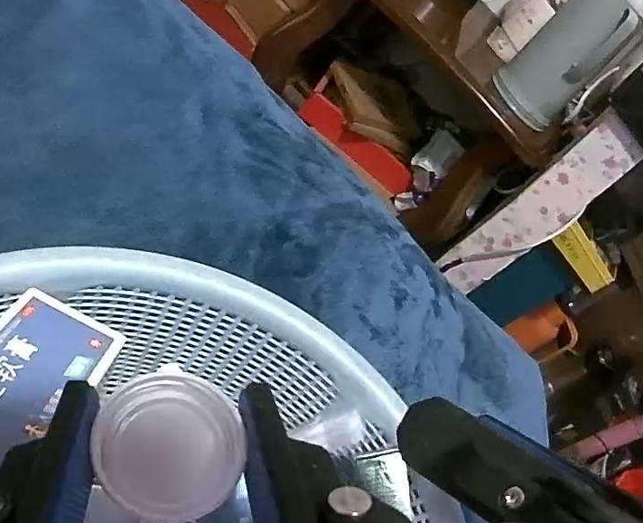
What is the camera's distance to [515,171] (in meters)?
1.037

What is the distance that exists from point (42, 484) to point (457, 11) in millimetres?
1255

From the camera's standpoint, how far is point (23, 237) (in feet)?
0.826

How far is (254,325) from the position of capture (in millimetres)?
211

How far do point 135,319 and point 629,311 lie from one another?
1170mm

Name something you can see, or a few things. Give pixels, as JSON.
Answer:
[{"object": "clear round lid", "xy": [170, 443]}]

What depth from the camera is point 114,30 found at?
14.26 inches

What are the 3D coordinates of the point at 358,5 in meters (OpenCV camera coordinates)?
(0.107, -0.553, 1.125)

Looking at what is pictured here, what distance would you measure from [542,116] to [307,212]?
0.761 m

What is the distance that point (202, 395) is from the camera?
11.4cm

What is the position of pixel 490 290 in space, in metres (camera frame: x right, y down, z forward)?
(0.346, 0.057, 1.082)

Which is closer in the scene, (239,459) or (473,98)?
(239,459)

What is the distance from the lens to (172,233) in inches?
11.67

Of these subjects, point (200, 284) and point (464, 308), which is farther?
point (464, 308)

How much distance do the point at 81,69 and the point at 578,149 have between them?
78.5cm

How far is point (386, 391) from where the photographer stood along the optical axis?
217mm

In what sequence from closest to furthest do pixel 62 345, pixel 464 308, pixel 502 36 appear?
pixel 62 345 → pixel 464 308 → pixel 502 36

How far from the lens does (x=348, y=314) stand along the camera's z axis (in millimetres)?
314
